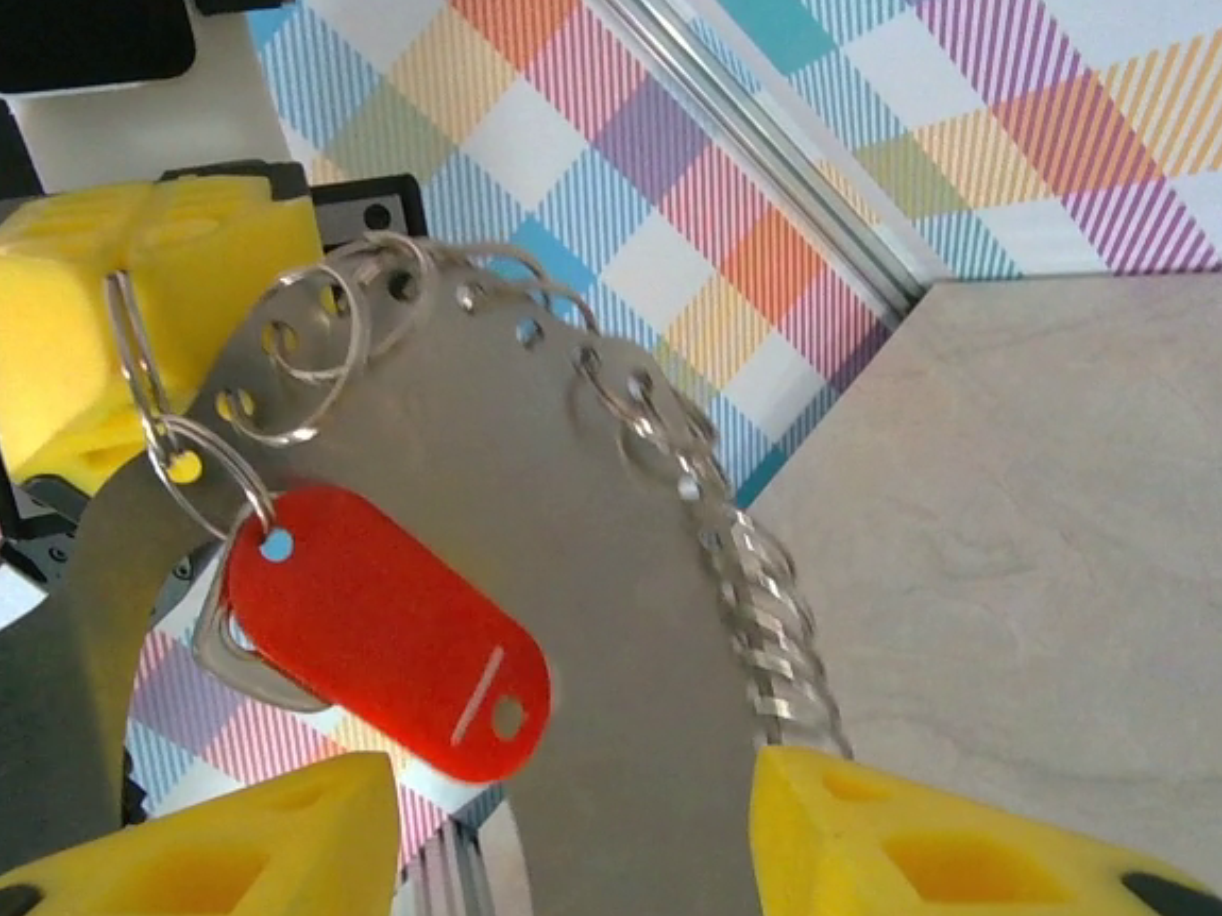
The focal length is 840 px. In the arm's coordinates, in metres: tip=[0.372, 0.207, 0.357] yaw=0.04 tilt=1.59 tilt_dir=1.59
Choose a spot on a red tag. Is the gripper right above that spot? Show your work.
Red tag: pixel (343, 600)
Going straight down, the gripper lands: below the picture
Gap right in the picture ≈ -0.011 m
Gap up in the picture ≈ 0.020 m
Picture right, in the arm's axes = (cos(yaw), sin(yaw)) = (cos(0.04), sin(0.04)) = (0.999, 0.040)
Picture up, in the arm's axes = (-sin(yaw), cos(yaw)) = (-0.040, 0.999)
Move = gap right * picture right + gap up * picture up = -0.011 * (0.999, 0.040) + 0.020 * (-0.040, 0.999) = (-0.012, 0.020) m
Target = tip + move = (0.372, 0.207) + (-0.012, 0.020) = (0.360, 0.227) m
Distance to move = sqrt((-0.012)^2 + 0.020^2) = 0.023 m
Lined up (within 0.02 m)? 0.023 >= 0.02, so no
